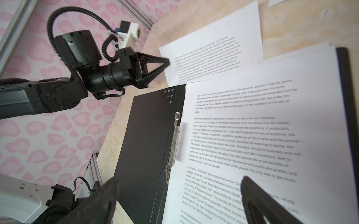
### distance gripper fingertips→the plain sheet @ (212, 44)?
25.8 centimetres

